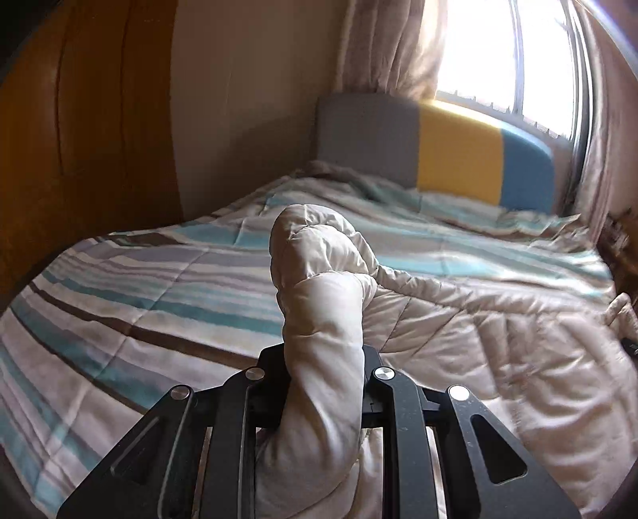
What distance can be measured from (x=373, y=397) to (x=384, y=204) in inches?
29.12

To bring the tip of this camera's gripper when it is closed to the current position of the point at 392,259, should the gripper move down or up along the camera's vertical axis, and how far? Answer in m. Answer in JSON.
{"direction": "up", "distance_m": 0.047}

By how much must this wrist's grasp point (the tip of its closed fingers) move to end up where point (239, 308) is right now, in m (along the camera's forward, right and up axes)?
(0.153, -0.096, -0.016)

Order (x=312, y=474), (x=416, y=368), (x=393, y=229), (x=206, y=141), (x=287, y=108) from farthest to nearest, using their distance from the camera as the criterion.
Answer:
(x=206, y=141), (x=287, y=108), (x=393, y=229), (x=416, y=368), (x=312, y=474)

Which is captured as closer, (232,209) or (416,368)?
(416,368)

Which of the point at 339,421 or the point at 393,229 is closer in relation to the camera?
the point at 339,421

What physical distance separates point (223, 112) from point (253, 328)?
1268 millimetres

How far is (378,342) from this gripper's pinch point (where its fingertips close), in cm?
12.3

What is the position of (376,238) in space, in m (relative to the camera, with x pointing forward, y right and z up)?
(0.508, 0.119, 0.057)

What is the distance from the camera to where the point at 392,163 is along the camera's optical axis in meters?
0.790

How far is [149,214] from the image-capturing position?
1.149m

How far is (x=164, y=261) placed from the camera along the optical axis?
0.362 metres

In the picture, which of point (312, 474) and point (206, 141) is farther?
point (206, 141)

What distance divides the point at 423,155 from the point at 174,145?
138.5cm

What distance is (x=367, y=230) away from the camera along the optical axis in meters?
0.530

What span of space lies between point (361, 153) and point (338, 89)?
0.346 m

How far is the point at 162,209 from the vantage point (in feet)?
4.099

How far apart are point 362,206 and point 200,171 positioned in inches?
43.44

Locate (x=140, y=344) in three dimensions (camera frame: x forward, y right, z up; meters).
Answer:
(0.222, -0.211, -0.092)

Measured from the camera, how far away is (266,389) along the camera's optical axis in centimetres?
7.6

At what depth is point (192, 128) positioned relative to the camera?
112.6 centimetres

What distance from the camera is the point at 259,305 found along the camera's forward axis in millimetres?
290

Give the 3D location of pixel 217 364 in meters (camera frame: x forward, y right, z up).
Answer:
(0.218, -0.103, -0.098)

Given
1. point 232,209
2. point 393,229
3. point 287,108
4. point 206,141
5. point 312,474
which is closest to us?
point 312,474

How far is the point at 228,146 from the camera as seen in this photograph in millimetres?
1165

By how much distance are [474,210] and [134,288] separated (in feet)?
3.280

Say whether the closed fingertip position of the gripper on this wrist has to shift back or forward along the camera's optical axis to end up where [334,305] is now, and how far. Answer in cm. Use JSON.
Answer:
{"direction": "back", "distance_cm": 4.3}
